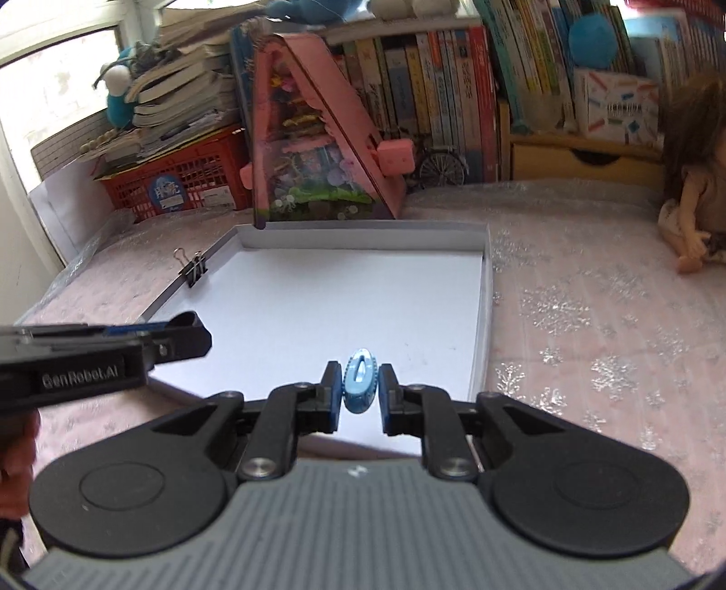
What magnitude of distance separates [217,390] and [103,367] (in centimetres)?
16.0

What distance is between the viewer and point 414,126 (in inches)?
17.21

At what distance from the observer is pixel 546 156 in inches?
14.02

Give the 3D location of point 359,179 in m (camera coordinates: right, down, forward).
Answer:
(-0.001, -0.121, 0.355)

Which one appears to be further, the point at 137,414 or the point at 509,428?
the point at 137,414

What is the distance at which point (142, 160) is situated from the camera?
0.470 m

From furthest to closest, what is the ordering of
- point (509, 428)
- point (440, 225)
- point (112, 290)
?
point (112, 290), point (440, 225), point (509, 428)

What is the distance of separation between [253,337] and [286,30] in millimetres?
433

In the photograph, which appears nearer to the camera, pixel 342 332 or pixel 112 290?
pixel 342 332

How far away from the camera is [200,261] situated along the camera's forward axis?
0.345 meters

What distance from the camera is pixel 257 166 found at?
366mm

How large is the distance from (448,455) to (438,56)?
458 mm

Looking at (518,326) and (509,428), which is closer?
(509,428)

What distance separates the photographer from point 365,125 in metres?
0.376

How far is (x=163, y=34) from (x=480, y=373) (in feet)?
1.915

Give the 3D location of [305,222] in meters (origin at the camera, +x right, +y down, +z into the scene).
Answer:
(-0.061, -0.076, 0.368)

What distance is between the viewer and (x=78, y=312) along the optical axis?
0.379 m

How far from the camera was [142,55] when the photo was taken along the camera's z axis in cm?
42.6

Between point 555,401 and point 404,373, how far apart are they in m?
0.108

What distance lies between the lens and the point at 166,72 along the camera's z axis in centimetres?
37.0

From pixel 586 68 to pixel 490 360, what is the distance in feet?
1.300

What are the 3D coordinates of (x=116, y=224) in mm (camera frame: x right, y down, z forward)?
(-515, -140, 570)

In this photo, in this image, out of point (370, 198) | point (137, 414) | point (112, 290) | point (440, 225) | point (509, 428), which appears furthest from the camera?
point (112, 290)
